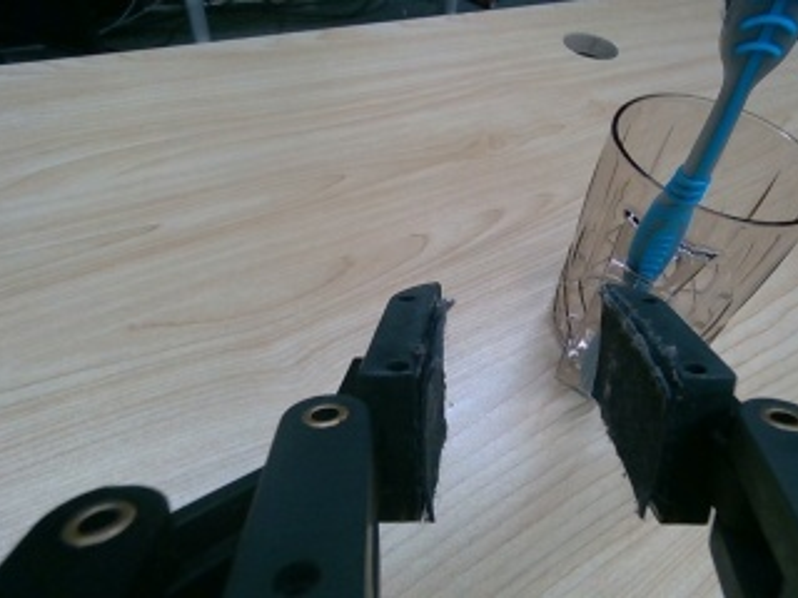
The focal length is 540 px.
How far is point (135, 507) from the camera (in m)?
0.057
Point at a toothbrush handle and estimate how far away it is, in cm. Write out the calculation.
Pixel: (664, 220)
Endpoints: (646, 215), (684, 234)
Span in the image = √((684 − 646)² + (234 − 215)²) = 42 px
Real span ≈ 1.1 cm
Distance = focal length × real span ÷ span in the image = 540 × 1.1 ÷ 42 = 14.1 cm
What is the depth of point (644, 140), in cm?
22.2
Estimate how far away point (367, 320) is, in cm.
24.4
